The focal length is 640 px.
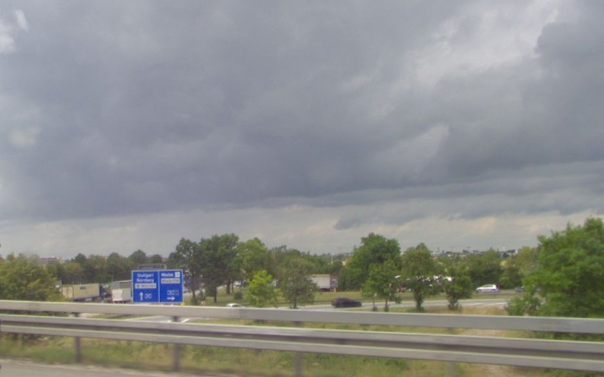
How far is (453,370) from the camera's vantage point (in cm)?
816

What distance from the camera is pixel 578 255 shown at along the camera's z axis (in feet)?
164

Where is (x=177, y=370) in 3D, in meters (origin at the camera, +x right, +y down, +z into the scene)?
(-1.90, 2.68, 9.45)

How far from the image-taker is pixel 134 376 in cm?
866

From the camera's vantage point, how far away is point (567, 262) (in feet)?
166

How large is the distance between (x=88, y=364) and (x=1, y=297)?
17.2 feet

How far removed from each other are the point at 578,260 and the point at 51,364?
46437 mm

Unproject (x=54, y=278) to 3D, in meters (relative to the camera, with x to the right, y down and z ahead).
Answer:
(-21.60, 7.37, 52.92)

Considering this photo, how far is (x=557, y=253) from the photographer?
53388 millimetres

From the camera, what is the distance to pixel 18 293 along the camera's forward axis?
5275mm

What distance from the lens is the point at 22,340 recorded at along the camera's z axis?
5.30m

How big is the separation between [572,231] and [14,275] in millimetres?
53660

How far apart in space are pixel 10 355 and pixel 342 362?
18.8 feet

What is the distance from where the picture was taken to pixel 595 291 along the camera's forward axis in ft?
166

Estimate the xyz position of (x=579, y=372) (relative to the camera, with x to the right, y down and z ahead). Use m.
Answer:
(2.94, 1.95, 7.47)

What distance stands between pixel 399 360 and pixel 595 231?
4722 centimetres

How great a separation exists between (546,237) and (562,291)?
423 cm

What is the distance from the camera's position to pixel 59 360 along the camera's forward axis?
10285mm
